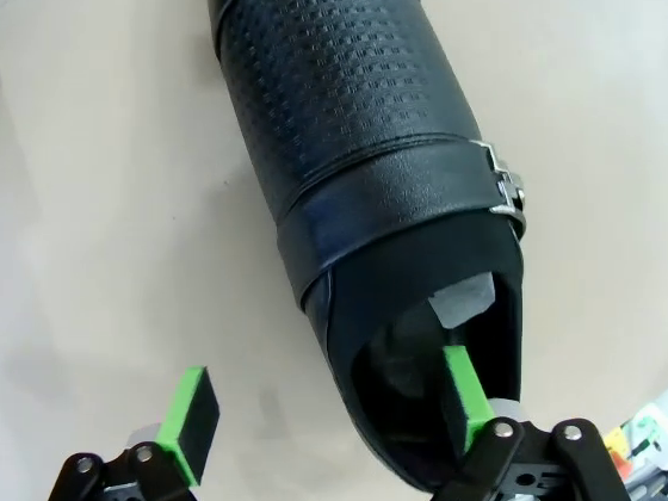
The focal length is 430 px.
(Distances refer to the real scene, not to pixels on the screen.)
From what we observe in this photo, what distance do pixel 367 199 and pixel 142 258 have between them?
125mm

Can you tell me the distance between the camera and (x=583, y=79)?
19.9cm

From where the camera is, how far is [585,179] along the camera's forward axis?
218 millimetres

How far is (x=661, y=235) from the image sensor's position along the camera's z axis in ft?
0.80

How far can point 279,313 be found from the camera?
20.8 centimetres

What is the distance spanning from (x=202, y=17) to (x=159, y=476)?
170mm

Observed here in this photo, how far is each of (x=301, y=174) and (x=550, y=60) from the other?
16.4cm

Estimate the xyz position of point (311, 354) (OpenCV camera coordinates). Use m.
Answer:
(-0.011, 0.054, 0.218)

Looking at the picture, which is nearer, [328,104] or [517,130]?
[328,104]

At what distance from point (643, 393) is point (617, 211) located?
0.18m

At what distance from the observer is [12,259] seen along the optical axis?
174mm

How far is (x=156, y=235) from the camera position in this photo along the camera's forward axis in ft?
0.61

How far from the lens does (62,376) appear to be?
19.7 centimetres

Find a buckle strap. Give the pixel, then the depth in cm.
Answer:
[508,189], 12.3 cm

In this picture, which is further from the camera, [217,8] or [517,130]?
[517,130]

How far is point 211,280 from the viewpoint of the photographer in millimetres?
197

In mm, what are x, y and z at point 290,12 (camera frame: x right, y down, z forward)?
(-13, -74, 120)

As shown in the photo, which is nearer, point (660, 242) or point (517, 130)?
point (517, 130)

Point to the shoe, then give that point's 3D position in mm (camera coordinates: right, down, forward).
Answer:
(354, 183), at (6, -18, 112)
